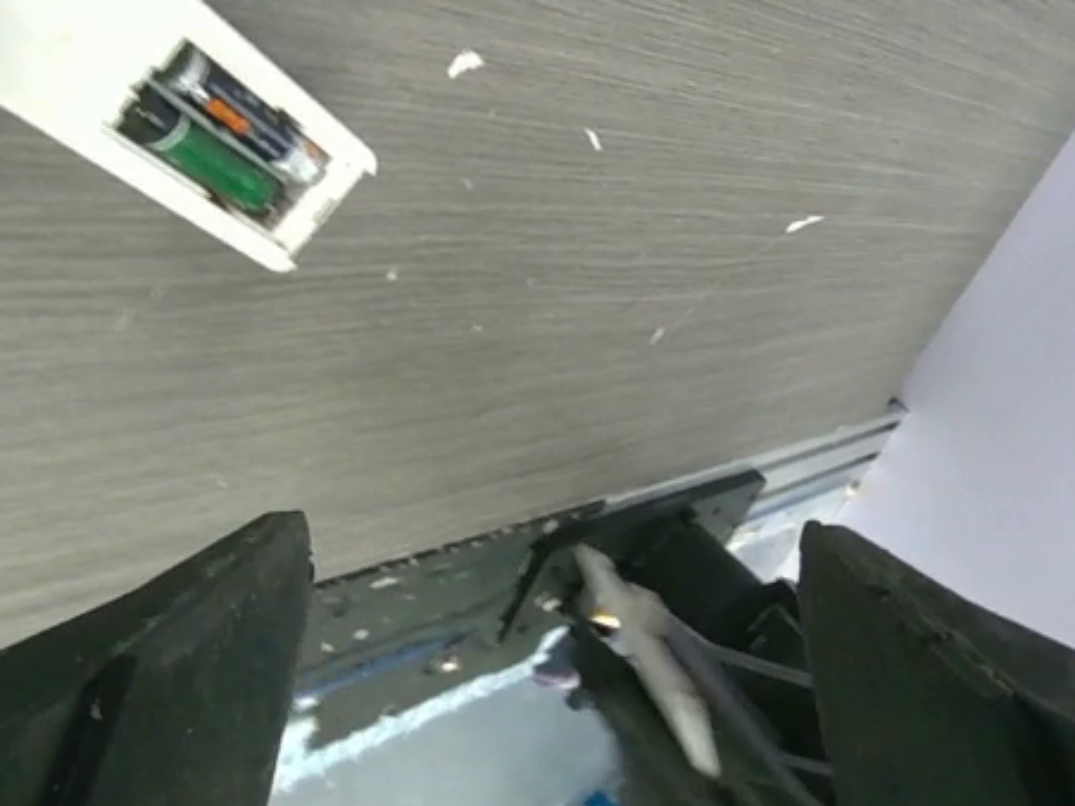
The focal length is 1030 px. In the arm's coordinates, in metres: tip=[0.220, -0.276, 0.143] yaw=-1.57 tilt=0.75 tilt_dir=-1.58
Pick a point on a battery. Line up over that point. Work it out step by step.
Battery: pixel (158, 124)
Where the gripper would land: (168, 186)
Error right in the image ≈ 0.002 m
Error up in the image ≈ 0.013 m
Image right, in the arm's axes = (cos(yaw), sin(yaw)) = (cos(-1.57), sin(-1.57)) = (0.001, -1.000)
Image up, in the arm's axes = (-sin(yaw), cos(yaw)) = (1.000, 0.001)
Move = error right × image right + error up × image up = 0.002 × (0.001, -1.000) + 0.013 × (1.000, 0.001) = (0.013, -0.002) m
Target = tip + move = (0.220, -0.276) + (0.013, -0.002) = (0.233, -0.278) m
Length of the move = √(0.013² + (-0.002)²) = 0.013 m
Lined up to begin with (within 0.02 m)? 0.013 < 0.02, so yes
